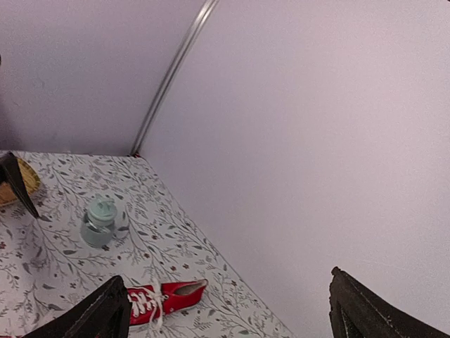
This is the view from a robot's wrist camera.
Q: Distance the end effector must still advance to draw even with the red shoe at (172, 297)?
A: About 21.2 cm, forward only.
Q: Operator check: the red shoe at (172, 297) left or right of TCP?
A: That's left.
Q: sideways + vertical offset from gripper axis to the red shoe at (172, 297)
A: Go 10.7 cm to the left and 32.8 cm down.
